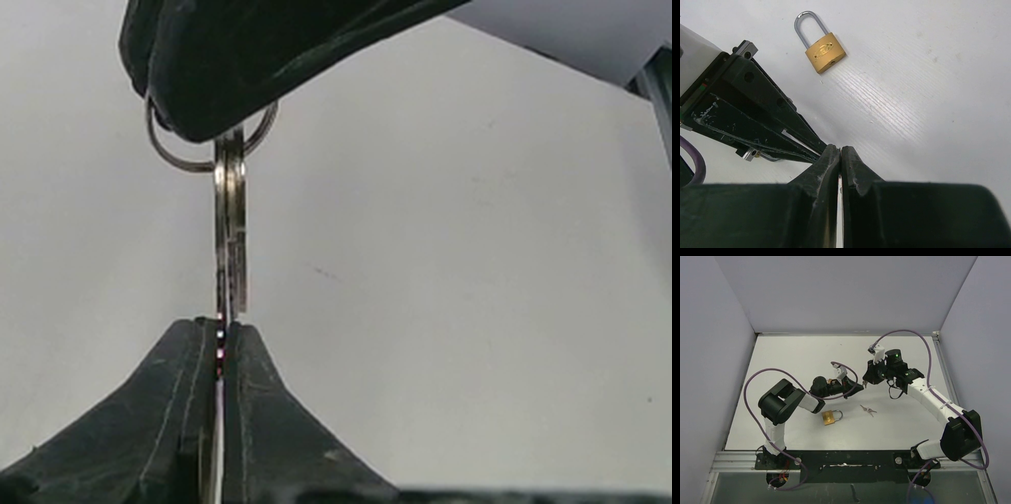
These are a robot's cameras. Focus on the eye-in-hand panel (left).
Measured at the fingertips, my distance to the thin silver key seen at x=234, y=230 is 3 cm.
